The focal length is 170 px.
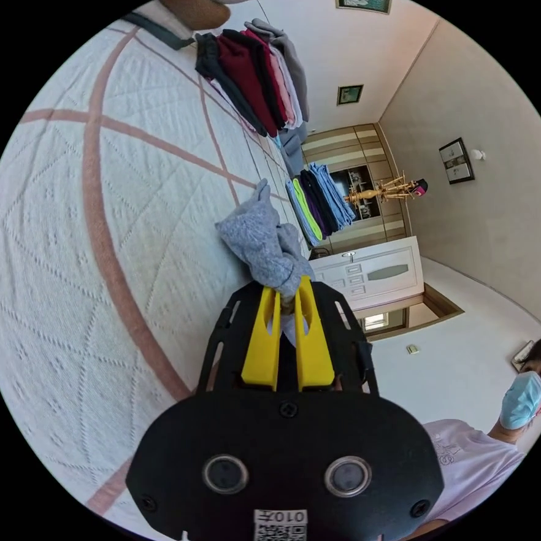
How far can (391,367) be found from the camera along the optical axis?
1187 millimetres

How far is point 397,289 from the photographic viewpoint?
2.311m

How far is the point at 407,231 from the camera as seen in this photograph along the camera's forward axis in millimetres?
3413

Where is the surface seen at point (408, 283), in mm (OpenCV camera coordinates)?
(2238, 192, 2227)

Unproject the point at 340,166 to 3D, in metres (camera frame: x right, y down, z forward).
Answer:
(1.670, -2.578, 3.580)

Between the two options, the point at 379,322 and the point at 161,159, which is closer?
the point at 161,159

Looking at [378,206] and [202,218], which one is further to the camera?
[378,206]

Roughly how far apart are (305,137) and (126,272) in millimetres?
4493

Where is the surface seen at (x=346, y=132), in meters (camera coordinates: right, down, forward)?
(1.826, -3.476, 3.237)

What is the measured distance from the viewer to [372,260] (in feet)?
7.926

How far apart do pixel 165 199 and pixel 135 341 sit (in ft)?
0.367

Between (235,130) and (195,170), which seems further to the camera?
(235,130)

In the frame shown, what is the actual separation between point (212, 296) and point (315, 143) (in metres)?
4.802

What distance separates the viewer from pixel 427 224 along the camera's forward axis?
2567 mm

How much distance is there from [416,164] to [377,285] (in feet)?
8.655

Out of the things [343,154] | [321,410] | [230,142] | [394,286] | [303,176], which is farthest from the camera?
[343,154]

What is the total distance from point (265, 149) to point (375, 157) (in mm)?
4321

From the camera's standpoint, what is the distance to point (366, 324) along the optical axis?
365.8 centimetres

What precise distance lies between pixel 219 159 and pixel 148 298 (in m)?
0.237

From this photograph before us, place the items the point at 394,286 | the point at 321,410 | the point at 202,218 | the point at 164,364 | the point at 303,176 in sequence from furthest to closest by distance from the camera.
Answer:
1. the point at 394,286
2. the point at 303,176
3. the point at 202,218
4. the point at 164,364
5. the point at 321,410

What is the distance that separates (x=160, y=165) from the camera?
0.121m

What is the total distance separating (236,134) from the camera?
13.22 inches

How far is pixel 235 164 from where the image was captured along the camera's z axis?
0.290 metres
